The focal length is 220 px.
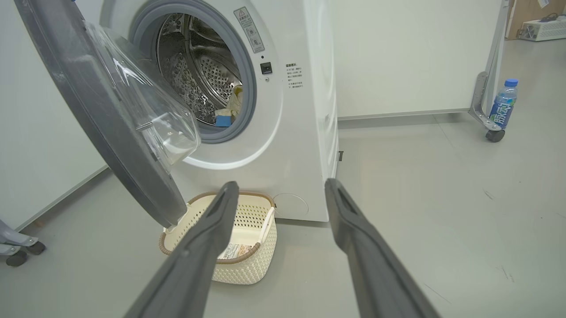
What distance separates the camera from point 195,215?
0.651 m

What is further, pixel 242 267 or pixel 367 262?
pixel 242 267

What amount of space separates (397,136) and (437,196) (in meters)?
0.390

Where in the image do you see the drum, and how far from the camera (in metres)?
[208, 75], 0.776 metres

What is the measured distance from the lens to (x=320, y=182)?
1.767ft

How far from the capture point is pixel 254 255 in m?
0.464

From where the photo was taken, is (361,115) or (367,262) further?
(361,115)

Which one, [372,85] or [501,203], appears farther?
[372,85]

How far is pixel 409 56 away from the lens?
0.861m

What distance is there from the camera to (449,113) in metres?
1.037

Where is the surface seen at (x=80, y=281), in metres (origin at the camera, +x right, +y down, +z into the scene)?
(-0.623, 0.379, 0.651)

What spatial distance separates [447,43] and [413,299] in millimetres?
1087

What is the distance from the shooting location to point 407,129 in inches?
39.77

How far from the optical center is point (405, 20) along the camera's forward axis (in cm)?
80.1

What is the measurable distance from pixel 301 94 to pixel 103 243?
885 mm

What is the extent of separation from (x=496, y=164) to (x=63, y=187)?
180.4 cm

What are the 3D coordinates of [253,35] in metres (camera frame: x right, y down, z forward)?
(-0.051, -0.231, 0.402)

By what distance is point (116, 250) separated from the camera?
0.734 meters
